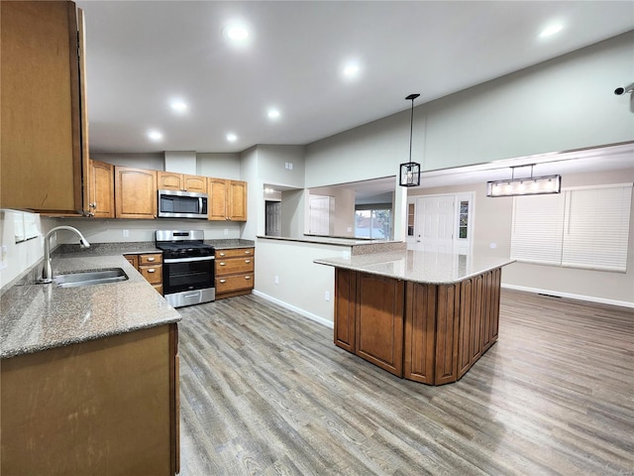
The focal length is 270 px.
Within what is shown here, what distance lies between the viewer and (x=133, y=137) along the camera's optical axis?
12.7ft

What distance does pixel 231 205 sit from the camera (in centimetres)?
491

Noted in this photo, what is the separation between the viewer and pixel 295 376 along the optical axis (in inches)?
91.7

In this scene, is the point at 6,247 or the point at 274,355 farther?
the point at 274,355

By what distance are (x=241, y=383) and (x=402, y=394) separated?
4.28 feet

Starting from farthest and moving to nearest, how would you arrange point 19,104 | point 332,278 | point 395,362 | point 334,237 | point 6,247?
1. point 334,237
2. point 332,278
3. point 395,362
4. point 6,247
5. point 19,104

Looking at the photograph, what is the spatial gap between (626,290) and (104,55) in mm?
7638

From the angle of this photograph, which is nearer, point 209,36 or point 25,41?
point 25,41

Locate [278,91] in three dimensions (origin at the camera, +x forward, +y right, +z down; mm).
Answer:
(2846, -403, -1543)

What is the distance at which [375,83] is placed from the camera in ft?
9.24

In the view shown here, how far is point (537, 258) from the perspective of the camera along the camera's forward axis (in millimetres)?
5449

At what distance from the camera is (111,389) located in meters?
1.11

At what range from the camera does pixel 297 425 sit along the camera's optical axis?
1768 mm

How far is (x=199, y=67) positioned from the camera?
2.30 metres

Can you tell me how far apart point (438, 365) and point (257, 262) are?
340 cm

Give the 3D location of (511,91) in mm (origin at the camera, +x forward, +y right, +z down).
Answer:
(2805, 2025, -1520)

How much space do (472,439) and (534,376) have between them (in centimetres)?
123

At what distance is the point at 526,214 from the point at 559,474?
17.7ft

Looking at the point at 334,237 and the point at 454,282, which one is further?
the point at 334,237

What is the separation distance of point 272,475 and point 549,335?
3610 millimetres

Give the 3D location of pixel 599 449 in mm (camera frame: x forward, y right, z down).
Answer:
(1622, 1702, 1273)

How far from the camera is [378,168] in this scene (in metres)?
4.01

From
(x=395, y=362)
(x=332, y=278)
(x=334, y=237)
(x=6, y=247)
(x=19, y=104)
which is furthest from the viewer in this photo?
(x=334, y=237)
